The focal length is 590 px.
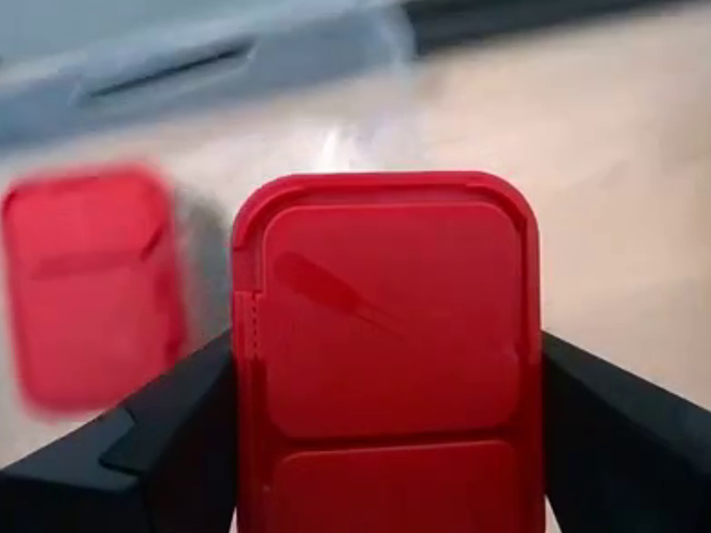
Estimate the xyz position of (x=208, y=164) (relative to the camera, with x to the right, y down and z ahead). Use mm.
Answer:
(-60, -41, 236)

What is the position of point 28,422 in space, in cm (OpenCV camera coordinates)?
(-13.2, 6.3, 23.0)

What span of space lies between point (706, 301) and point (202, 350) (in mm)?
225

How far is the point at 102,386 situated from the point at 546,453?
111 millimetres

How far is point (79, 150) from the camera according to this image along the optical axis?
0.765 ft

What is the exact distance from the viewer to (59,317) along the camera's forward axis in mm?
148

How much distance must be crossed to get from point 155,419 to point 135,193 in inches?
3.69

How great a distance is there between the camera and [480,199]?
90mm

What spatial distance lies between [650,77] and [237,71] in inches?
6.63

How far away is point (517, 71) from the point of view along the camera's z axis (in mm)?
243

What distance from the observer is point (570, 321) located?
9.54 inches

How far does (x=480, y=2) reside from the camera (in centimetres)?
23.8

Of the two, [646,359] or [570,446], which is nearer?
[570,446]

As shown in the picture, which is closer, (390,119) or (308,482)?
(308,482)

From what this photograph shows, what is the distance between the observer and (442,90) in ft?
0.793

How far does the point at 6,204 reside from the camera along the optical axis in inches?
5.81

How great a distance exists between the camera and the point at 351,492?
0.086 m

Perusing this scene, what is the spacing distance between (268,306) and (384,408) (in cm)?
2.3

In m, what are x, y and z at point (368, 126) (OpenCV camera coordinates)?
(0.005, -0.057, 0.240)

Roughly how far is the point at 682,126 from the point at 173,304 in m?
0.215

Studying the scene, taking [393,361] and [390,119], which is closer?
[393,361]
